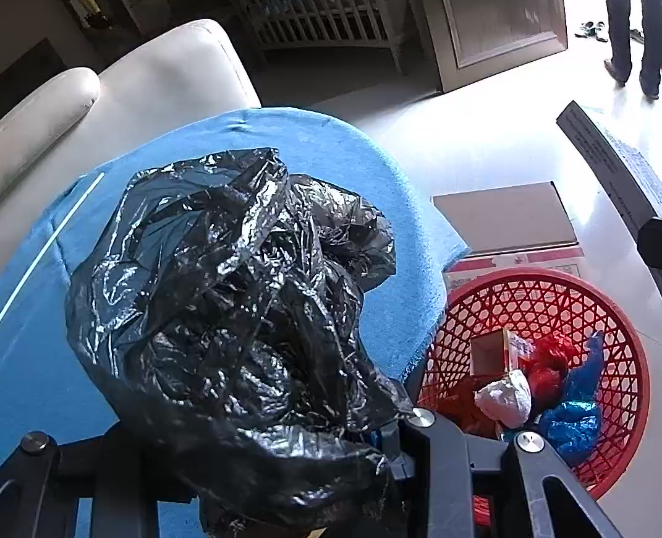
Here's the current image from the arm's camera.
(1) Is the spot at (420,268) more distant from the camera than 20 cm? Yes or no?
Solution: yes
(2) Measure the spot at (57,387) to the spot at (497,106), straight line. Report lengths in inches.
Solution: Looks like 69.7 in.
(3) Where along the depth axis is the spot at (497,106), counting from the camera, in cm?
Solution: It's roughly 146.3 cm from the lens.
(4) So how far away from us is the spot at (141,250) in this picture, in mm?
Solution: About 79 mm.
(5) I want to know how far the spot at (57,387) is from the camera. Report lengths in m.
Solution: Around 0.360 m.
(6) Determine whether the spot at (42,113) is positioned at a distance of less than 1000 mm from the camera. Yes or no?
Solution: yes
